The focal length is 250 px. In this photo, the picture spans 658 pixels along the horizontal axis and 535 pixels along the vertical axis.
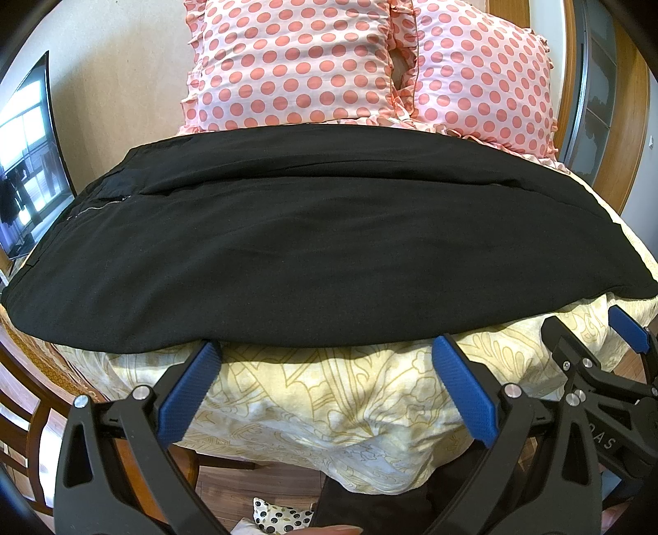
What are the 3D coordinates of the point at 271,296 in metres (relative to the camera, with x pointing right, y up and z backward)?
(-0.028, -0.014, -0.126)

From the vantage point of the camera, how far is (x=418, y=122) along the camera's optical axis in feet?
1.434

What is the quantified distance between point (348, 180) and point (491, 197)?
0.151 metres

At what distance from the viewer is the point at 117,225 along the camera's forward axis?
0.612 feet

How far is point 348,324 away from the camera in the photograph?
0.114m

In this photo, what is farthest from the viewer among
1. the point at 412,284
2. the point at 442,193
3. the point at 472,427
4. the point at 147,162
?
the point at 147,162

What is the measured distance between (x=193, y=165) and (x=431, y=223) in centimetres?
25.8

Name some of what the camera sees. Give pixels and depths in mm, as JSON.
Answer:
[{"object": "black fabric pants", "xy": [313, 243], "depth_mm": 159}]

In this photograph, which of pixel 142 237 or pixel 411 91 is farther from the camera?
pixel 411 91

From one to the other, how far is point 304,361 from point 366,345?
3.0 centimetres

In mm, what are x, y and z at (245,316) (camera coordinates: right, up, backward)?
(-39, -23, -116)

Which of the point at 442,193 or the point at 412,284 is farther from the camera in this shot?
the point at 442,193

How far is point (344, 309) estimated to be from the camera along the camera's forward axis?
0.120 m

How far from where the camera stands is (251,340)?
0.107m

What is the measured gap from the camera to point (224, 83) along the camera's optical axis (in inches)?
14.62

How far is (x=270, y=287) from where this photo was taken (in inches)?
5.13

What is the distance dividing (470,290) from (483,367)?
0.061 m

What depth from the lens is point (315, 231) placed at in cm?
16.8
